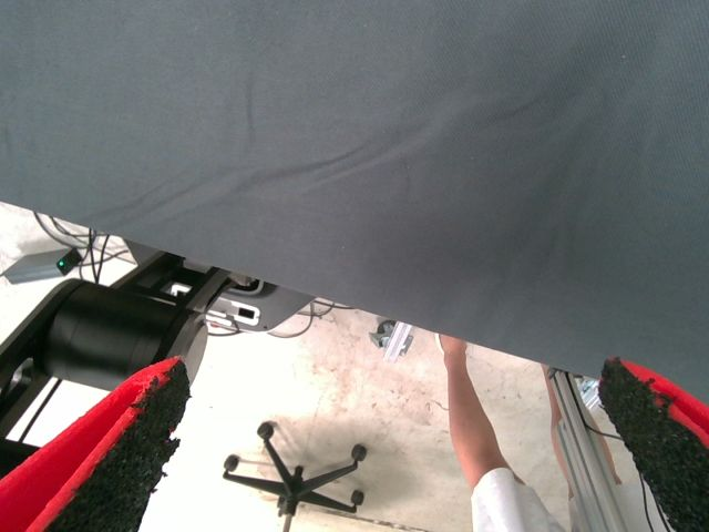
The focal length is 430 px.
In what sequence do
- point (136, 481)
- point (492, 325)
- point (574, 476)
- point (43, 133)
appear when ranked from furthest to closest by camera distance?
point (574, 476) → point (492, 325) → point (43, 133) → point (136, 481)

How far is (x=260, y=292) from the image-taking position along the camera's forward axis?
3.173 ft

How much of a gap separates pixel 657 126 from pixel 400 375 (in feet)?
5.114

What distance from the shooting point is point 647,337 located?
9.67 inches

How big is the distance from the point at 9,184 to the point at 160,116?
101 millimetres

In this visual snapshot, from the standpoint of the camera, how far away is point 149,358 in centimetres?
49.5

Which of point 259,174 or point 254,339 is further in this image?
point 254,339

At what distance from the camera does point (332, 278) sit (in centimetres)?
24.4

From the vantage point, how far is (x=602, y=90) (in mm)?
175

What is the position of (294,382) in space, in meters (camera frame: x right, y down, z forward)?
(-0.266, 0.446, 1.755)

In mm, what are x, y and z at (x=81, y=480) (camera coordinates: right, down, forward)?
(-41, 30, 62)

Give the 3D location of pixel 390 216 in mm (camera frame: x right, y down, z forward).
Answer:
(16, -29, 217)

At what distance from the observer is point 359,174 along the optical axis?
0.677 feet

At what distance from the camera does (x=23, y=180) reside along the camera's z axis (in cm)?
22.2

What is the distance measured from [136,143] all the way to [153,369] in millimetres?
158

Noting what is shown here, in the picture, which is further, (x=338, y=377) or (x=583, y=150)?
(x=338, y=377)

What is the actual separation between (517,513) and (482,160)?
820mm

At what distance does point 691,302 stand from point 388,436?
1814 mm

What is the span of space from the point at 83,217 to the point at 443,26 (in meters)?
0.207

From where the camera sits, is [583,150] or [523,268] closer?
[583,150]

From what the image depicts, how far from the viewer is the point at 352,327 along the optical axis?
154.6cm

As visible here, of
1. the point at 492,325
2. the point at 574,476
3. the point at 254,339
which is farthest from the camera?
the point at 254,339

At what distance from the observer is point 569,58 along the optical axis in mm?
169
